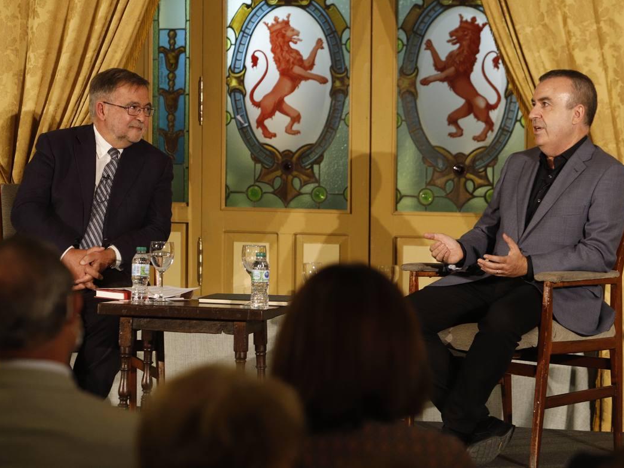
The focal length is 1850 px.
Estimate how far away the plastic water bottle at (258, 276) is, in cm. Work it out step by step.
Endpoints: (260, 250), (259, 309)
Actual span ~ 19.6 cm
Span in the image = sqrt((260 - 259)**2 + (309 - 250)**2) = 59 px
Distance = focal length * actual span / span in the image = 1850 * 19.6 / 59 = 614.6 cm
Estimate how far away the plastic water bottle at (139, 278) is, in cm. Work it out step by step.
Endpoints: (140, 247), (140, 303)
Actual span ~ 19.3 cm
Span in the image = 303 - 247 = 56 px
Distance = focal length * actual span / span in the image = 1850 * 19.3 / 56 = 637.6 cm
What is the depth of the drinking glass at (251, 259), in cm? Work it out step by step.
Endpoints: (249, 243), (249, 274)
Actual span ~ 10.3 cm
Span in the image = 274 - 243 = 31 px
Distance = focal length * actual span / span in the image = 1850 * 10.3 / 31 = 614.7 cm
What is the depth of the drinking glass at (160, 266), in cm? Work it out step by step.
Endpoints: (160, 241), (166, 301)
Actual span ~ 21.0 cm
Span in the image = sqrt((166 - 160)**2 + (301 - 241)**2) = 60 px
Distance = focal length * actual span / span in the image = 1850 * 21.0 / 60 = 647.5 cm
